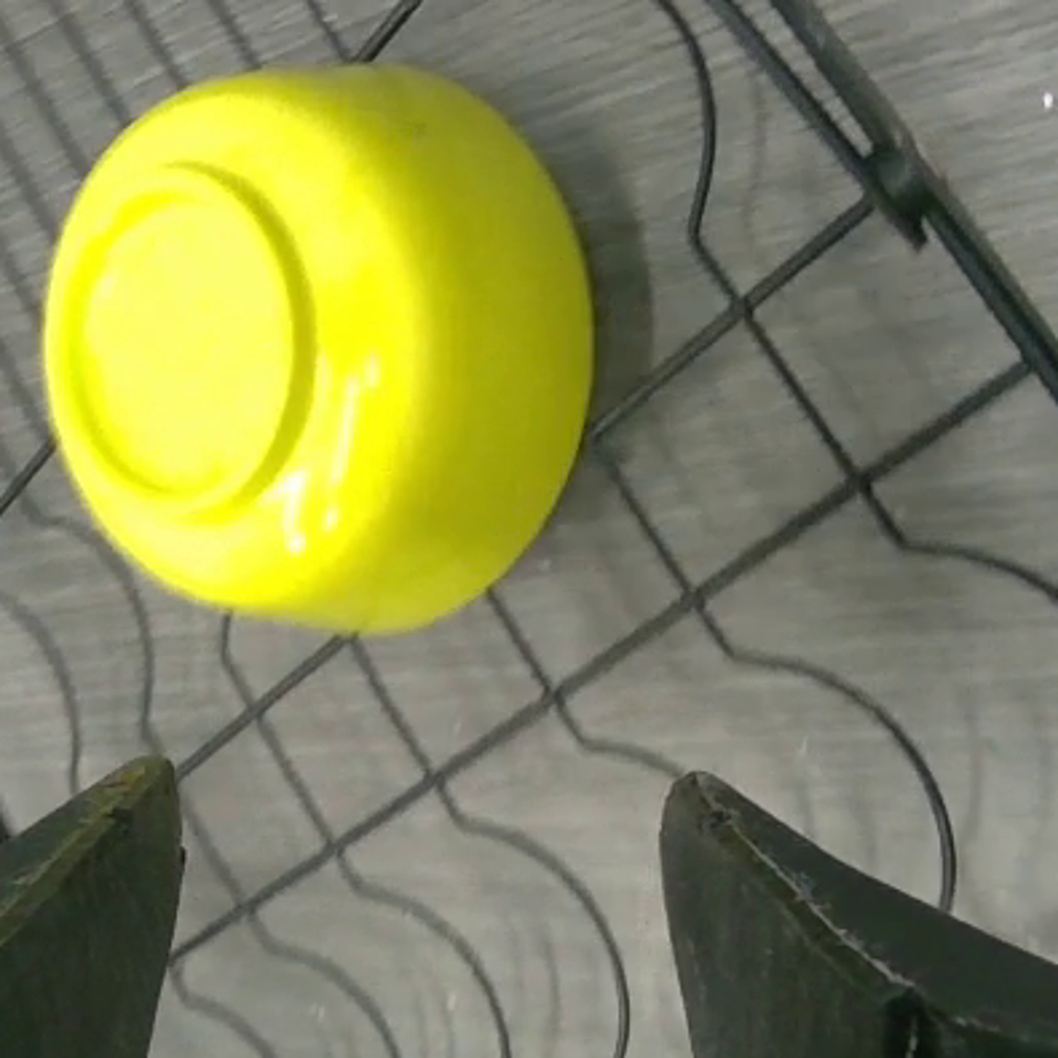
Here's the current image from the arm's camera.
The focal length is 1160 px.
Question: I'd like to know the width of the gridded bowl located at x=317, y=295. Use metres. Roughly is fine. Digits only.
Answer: 0.10

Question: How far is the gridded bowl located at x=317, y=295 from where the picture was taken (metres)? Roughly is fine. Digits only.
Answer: 0.18

